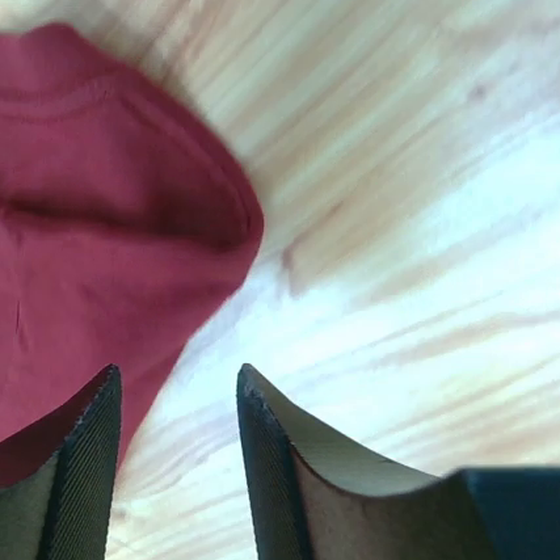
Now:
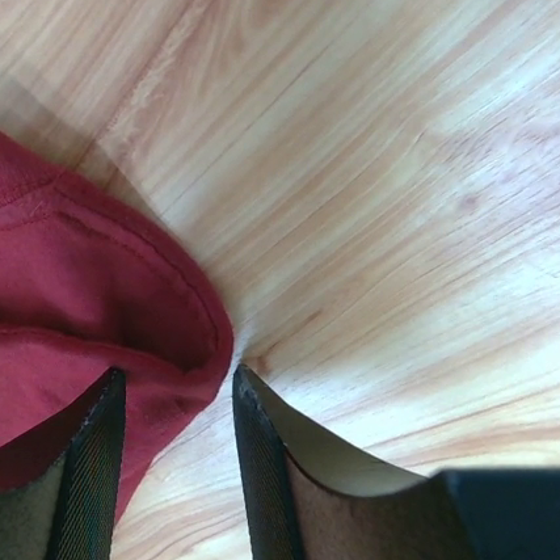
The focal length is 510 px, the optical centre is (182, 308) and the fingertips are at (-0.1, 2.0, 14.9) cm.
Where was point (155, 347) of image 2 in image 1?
[192, 232]
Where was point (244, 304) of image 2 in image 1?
[275, 196]
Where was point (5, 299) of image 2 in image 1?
[58, 189]
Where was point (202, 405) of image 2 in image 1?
[232, 290]
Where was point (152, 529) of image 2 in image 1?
[171, 437]
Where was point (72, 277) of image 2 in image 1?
[122, 168]
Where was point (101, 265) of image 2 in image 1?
[150, 158]
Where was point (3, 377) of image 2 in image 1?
[46, 274]
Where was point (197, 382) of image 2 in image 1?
[229, 268]
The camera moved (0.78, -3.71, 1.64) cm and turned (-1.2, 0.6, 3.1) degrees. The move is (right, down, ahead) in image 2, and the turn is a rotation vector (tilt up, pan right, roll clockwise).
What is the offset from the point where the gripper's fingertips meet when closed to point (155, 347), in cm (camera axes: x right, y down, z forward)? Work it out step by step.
In image 1: (192, 232)
Lens distortion: small
Corrected for the turn = (192, 232) rotated by (1.2, -0.6, -3.1) degrees = (182, 221)
Parallax in y = 221 - 347 = -126 px
Pixels from centre = 221 - 308 = -87 px
Depth = (focal length * move down - pixels from centre * move ahead) / parallax = (510 * (-3.71) - (-87) * 1.64) / (-126) = (-1892.1 - (-142.68)) / (-126) = -1749.42 / (-126) = 13.9 cm
Right of the camera = (x - centre x) * depth / focal length = (155 - 182) * 13.9 / 510 = -0.7 cm
Down from the camera = (y - centre y) * depth / focal length = (347 - 308) * 13.9 / 510 = 1.1 cm
Offset = (right, down, depth) - fingertips = (-0.7, 1.1, 13.9) - (-0.1, 2.0, 14.9) = (-0.6, -0.9, -1.0) cm
If I closed now, would that point be between the fingertips? maybe
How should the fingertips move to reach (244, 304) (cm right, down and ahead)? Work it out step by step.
In image 1: (275, 196)
Lens distortion: small
Corrected for the turn = (275, 196) rotated by (1.2, -0.6, -3.1) degrees = (263, 180)
Parallax in y = 180 - 304 = -124 px
Pixels from centre = 180 - 308 = -128 px
Depth = (focal length * move down - pixels from centre * move ahead) / parallax = (510 * (-3.71) - (-128) * 1.64) / (-124) = (-1892.1 - (-209.92)) / (-124) = -1682.18 / (-124) = 13.6 cm
Right of the camera = (x - centre x) * depth / focal length = (244 - 182) * 13.6 / 510 = 1.7 cm
Down from the camera = (y - centre y) * depth / focal length = (304 - 308) * 13.6 / 510 = -0.1 cm
Offset = (right, down, depth) - fingertips = (1.7, -0.1, 13.6) - (-0.1, 2.0, 14.9) = (1.8, -2.1, -1.3) cm
If I closed now, would that point be between the fingertips? no
